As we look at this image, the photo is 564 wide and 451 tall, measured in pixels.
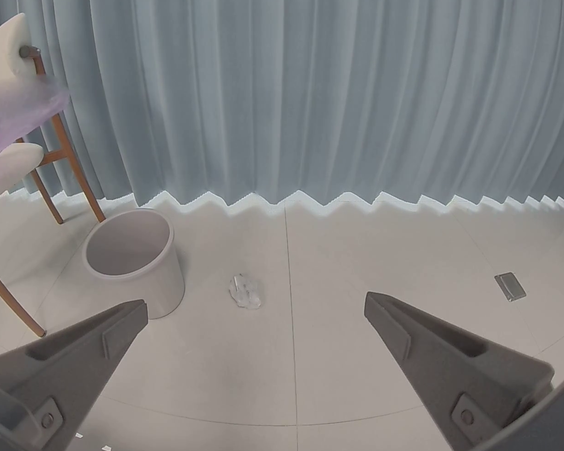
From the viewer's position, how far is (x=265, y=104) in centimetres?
69.8

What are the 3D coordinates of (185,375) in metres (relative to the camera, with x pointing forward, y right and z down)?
(0.495, -0.216, 0.360)

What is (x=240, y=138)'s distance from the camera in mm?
779

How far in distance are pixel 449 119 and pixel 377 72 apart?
0.333m

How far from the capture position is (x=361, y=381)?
0.507m

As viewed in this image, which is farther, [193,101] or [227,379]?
[193,101]

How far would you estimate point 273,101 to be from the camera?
671 millimetres

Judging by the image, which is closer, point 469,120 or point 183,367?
point 183,367

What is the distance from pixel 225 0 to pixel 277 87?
0.299 m

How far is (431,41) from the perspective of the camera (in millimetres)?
537

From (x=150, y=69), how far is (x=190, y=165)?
0.382 meters

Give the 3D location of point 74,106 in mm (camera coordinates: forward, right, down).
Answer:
(588, -742, -400)

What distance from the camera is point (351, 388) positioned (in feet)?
1.625

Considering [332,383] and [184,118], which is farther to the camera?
[184,118]

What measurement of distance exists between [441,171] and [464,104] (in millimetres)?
284

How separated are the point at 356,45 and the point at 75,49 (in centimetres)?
91.7

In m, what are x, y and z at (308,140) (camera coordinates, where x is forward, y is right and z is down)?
(0.826, 0.100, -0.306)

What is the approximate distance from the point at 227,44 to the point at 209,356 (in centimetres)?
84.1

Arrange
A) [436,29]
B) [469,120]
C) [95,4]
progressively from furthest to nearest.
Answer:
[469,120] → [436,29] → [95,4]

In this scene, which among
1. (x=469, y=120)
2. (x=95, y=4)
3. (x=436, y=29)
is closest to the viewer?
(x=95, y=4)

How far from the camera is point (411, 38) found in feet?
1.742

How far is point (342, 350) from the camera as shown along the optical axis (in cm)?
56.1

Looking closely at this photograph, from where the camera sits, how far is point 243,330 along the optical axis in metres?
0.593
